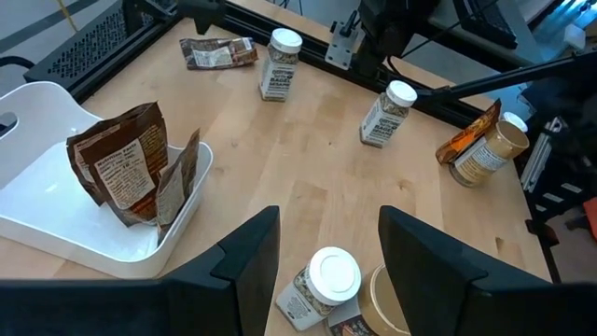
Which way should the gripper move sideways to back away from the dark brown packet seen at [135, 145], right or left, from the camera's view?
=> right
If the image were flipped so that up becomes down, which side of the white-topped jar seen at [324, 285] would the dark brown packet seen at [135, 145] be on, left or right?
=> left
